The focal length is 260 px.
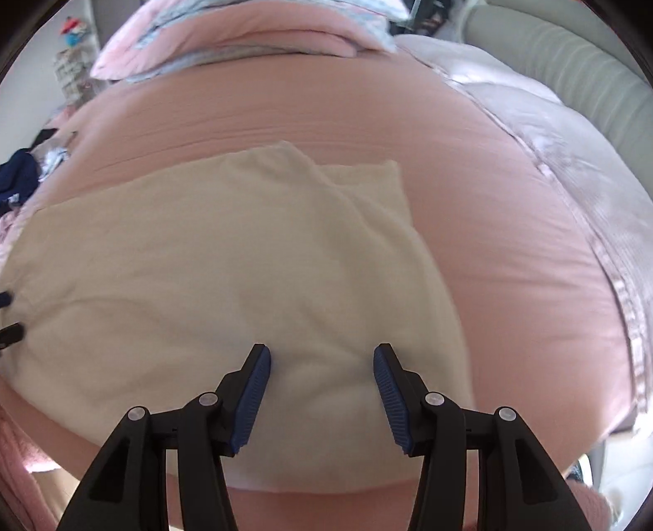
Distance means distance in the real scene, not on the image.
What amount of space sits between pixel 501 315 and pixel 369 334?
0.10 meters

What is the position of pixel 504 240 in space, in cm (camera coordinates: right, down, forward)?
(15.3, -2.4, 18.2)

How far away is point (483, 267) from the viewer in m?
0.17

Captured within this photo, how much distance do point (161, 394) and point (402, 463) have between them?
140 millimetres

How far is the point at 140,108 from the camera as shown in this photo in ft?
1.18

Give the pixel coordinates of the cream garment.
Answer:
[201,265]

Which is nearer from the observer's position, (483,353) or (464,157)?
(483,353)

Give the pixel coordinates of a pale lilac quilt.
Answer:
(553, 132)

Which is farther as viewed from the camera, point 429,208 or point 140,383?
point 429,208

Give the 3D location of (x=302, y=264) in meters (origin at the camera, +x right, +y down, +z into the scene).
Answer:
(-0.014, -0.001, 0.153)

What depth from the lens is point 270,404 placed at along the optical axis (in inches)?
4.51

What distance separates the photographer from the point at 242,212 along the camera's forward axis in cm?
17.2

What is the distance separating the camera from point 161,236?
0.17 metres

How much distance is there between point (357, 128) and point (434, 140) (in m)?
0.09

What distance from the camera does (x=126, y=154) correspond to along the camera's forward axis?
0.25 metres

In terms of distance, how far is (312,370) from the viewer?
123 millimetres

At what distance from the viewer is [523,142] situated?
0.29m

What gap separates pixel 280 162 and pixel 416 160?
0.13m

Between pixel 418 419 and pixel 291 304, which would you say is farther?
pixel 291 304
